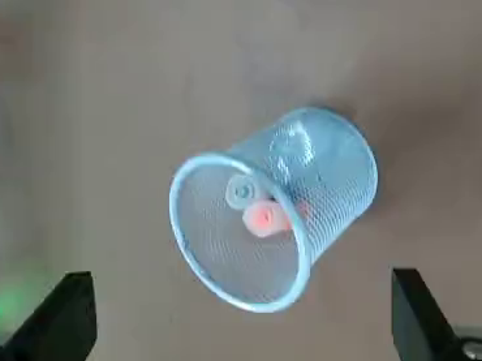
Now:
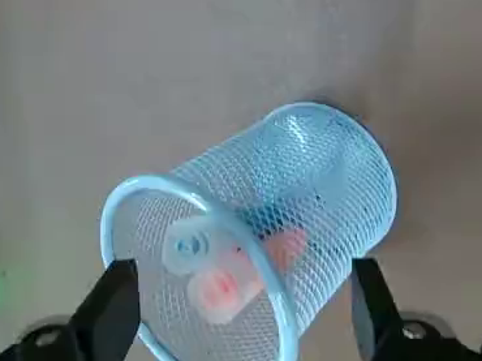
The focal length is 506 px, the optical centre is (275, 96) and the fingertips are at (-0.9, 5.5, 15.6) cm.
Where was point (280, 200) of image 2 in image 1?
[292, 180]
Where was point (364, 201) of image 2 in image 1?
[353, 179]
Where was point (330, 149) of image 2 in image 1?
[328, 141]
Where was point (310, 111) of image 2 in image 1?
[312, 114]
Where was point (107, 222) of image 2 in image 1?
[176, 190]
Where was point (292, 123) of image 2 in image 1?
[299, 123]
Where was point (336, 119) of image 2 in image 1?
[332, 118]
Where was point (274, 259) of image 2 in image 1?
[297, 208]
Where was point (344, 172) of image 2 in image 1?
[339, 158]
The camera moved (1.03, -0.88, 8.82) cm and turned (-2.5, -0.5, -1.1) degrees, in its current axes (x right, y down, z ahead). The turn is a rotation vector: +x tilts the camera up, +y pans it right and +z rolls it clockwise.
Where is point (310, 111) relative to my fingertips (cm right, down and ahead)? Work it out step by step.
Match in image 1: (312, 114)
Lens distortion: small
Corrected for the turn = (312, 114) rotated by (2.5, 0.5, 1.1) degrees = (316, 93)
Parallax in y = 93 - 111 = -18 px
Pixels from centre = 93 - 96 = -3 px
Depth = (focal length * move down - pixels from centre * move ahead) / parallax = (506 * (-0.88) - (-3) * 8.82) / (-18) = (-445.28 - (-26.46)) / (-18) = -418.82 / (-18) = 23.3 cm
Right of the camera = (x - centre x) * depth / focal length = (310 - 275) * 23.3 / 506 = 1.6 cm
Down from the camera = (y - centre y) * depth / focal length = (111 - 96) * 23.3 / 506 = 0.7 cm
From the fingertips = (right, down, depth) - fingertips = (1.6, 0.7, 23.3) - (-0.9, 5.5, 15.6) = (2.5, -4.8, 7.7) cm
Between the fingers? no
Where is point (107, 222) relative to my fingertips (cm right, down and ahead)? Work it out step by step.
Match in image 1: (176, 190)
Lens distortion: small
Corrected for the turn = (176, 190) rotated by (2.5, 0.5, 1.1) degrees = (180, 165)
Parallax in x = 180 - 107 = 73 px
Pixels from centre = 180 - 275 = -95 px
Depth = (focal length * move right - pixels from centre * move ahead) / parallax = (506 * 1.03 - (-95) * 8.82) / 73 = (521.18 - (-837.9)) / 73 = 1359.08 / 73 = 18.6 cm
Right of the camera = (x - centre x) * depth / focal length = (107 - 275) * 18.6 / 506 = -6.2 cm
Down from the camera = (y - centre y) * depth / focal length = (222 - 96) * 18.6 / 506 = 4.6 cm
From the fingertips = (right, down, depth) - fingertips = (-6.2, 4.6, 18.6) - (-0.9, 5.5, 15.6) = (-5.3, -0.9, 3.0) cm
Between the fingers? no
